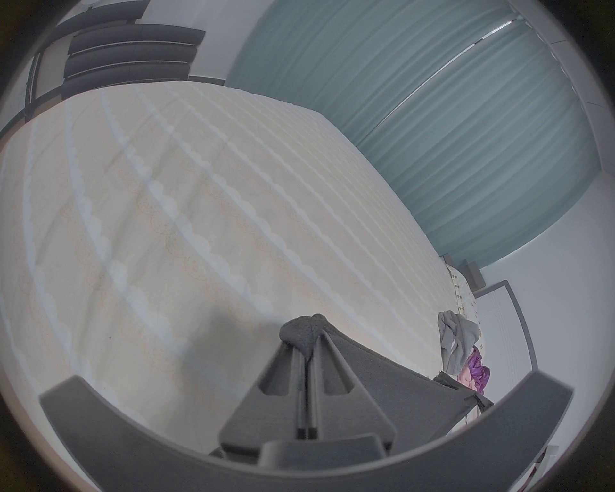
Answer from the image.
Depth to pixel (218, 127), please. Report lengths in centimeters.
About 24.9 cm.
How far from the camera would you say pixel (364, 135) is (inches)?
Approximately 44.0 in.
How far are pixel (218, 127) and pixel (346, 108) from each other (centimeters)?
It comes to 126.5 cm.
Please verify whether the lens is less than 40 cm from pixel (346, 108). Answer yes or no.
no
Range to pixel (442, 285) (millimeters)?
Pixel (442, 285) sits about 705 mm away.
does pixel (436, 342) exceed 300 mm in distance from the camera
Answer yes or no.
yes
